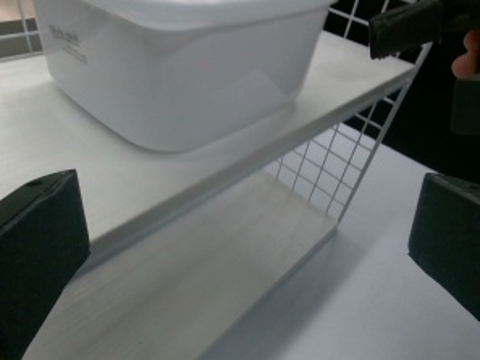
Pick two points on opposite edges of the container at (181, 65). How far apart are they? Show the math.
True size ≈ 13.5 cm
Edges: (52, 75), (306, 75)
Apparent size = 306 - 52 = 254 px
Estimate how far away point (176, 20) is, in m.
0.12
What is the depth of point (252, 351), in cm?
29.9
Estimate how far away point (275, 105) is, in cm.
18.9
